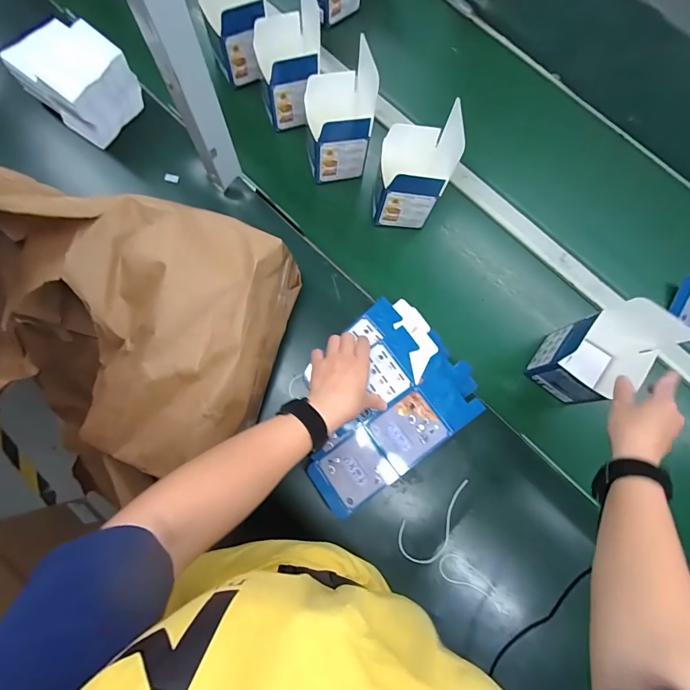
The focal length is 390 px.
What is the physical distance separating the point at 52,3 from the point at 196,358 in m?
0.733

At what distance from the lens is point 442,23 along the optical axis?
0.708 metres

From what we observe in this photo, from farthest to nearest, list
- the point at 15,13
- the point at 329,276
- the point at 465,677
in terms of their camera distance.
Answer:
the point at 15,13
the point at 329,276
the point at 465,677

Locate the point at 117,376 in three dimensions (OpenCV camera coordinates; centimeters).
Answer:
(-26.8, 3.7, 45.3)

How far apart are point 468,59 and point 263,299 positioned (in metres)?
0.601

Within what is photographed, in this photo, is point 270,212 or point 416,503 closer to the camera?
point 416,503

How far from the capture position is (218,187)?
0.620 metres

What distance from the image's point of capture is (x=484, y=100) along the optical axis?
689 mm

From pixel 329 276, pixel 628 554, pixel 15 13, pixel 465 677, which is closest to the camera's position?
pixel 465 677

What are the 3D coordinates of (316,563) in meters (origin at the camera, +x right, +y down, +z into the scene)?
(-0.028, 0.217, 0.384)

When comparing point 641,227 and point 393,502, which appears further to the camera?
point 641,227

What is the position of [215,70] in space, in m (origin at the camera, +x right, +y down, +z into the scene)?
(-0.228, -0.481, 0.676)

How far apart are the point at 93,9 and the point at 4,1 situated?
0.169m

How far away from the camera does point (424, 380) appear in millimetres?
526

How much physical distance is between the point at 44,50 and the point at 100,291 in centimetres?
40.0

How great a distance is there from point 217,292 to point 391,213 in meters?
0.295

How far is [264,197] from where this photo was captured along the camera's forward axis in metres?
0.627

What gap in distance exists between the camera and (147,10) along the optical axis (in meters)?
0.358

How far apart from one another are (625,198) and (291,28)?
60.3 centimetres

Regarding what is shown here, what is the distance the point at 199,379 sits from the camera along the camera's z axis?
45.4 centimetres

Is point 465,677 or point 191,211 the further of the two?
point 191,211

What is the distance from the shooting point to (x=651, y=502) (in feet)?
1.165

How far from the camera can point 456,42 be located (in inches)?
27.65
